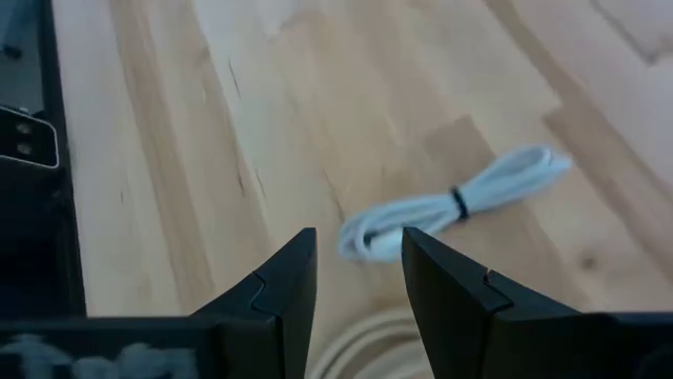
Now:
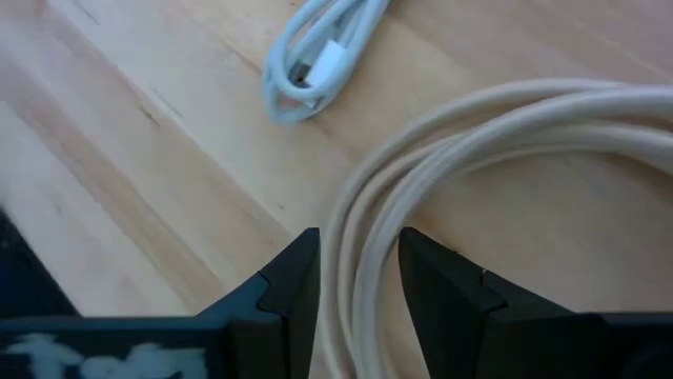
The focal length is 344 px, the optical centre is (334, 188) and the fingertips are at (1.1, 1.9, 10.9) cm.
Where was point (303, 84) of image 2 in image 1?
[367, 244]
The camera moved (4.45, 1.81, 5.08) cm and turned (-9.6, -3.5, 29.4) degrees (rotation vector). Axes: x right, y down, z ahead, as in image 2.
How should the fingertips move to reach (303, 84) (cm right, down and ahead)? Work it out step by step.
In image 1: (367, 244)
Lens distortion: small
With the camera's turn undone = (367, 244) rotated by (9.6, 3.5, -29.4) degrees = (396, 160)
Shift in x = 396 - 303 = 93 px
Pixels from centre = 396 - 334 = 62 px
Depth = (focal length · move right - pixels from centre · move ahead) / shift = (344 · 4.45 - 62 · 5.08) / 93 = (1530.8 - 314.96) / 93 = 1215.84 / 93 = 13.1 cm
Right of the camera = (x - centre x) · depth / focal length = (303 - 334) · 13.1 / 344 = -1.2 cm
Down from the camera = (y - centre y) · depth / focal length = (84 - 188) · 13.1 / 344 = -4.0 cm
Offset = (right, down, depth) - fingertips = (-1.2, -4.0, 13.1) - (1.1, 1.9, 10.9) = (-2.3, -5.9, 2.2) cm
Is that point where the fingertips would close? no
